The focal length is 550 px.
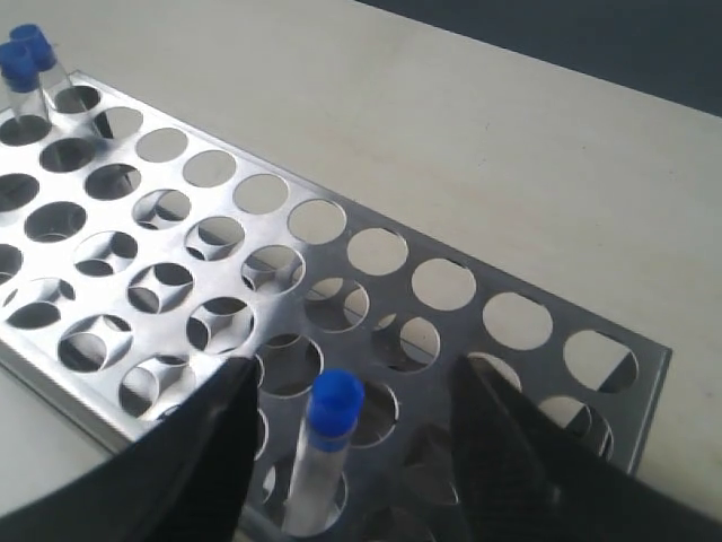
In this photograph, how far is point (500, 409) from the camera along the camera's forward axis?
0.307 feet

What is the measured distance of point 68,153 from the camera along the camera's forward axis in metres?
0.23

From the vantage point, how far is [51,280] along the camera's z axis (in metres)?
0.19

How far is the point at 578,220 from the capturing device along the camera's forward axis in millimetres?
323

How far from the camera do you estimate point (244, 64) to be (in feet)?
1.38

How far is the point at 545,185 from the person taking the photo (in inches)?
13.48

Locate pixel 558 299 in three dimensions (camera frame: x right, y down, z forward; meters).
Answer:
(0.064, 0.017, 0.180)

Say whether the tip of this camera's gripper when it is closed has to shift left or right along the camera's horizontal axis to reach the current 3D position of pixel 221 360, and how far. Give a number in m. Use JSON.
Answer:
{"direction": "left", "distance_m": 0.041}

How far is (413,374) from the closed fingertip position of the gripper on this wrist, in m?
0.05

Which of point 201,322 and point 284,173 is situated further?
point 284,173

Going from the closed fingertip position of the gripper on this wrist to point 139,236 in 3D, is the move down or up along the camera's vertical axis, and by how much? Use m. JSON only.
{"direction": "up", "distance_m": 0.036}

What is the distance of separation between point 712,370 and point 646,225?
0.09m

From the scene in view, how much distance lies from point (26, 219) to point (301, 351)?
0.11m

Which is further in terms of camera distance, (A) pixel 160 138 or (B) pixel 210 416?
(A) pixel 160 138

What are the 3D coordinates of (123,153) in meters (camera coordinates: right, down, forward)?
(-0.096, -0.039, 0.228)

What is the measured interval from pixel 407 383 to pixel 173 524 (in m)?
0.10

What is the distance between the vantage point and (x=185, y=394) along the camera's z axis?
0.532ft

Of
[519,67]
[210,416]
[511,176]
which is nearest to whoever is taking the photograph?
[210,416]

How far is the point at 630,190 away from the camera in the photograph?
13.44 inches

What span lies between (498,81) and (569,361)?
23.3cm

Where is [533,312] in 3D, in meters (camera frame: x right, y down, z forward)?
(0.088, 0.033, 0.282)

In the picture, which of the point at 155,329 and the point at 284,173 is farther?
the point at 284,173

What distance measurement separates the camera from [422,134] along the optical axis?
37.2 cm

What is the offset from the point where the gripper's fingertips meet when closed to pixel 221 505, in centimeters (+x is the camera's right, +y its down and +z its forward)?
(-2.2, 1.0, -2.8)

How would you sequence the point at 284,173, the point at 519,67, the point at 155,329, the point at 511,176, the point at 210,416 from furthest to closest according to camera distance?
1. the point at 519,67
2. the point at 511,176
3. the point at 284,173
4. the point at 155,329
5. the point at 210,416

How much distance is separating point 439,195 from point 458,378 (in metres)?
0.23

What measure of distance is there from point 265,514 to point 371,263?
17.4 cm
